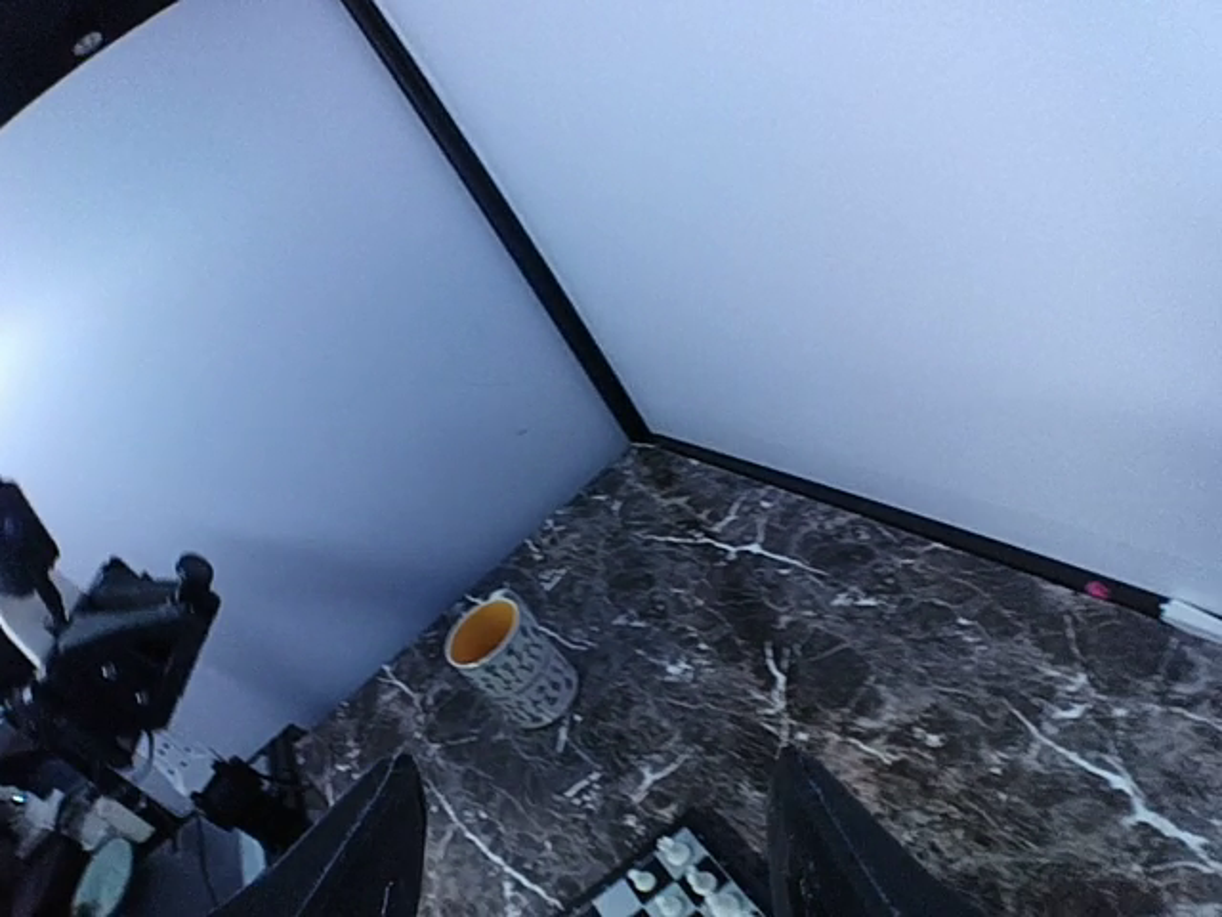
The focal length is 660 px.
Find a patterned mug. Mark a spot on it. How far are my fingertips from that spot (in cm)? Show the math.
Where the fingertips would meet: at (595, 792), depth ≈ 9.4 cm
Patterned mug: at (537, 686), depth ≈ 61.4 cm
Ahead = object depth - fingertip depth = 61.4 - 9.4 = 52.0 cm
Right of the fingertips ≈ -5.5 cm
Down from the fingertips ≈ 17.0 cm
Distance = √(ahead² + right² + down²) = √(52.0² + (-5.5)² + 17.0²) = 55.0 cm
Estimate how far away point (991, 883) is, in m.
0.305
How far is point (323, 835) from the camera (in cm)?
6.8
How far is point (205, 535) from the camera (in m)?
0.780
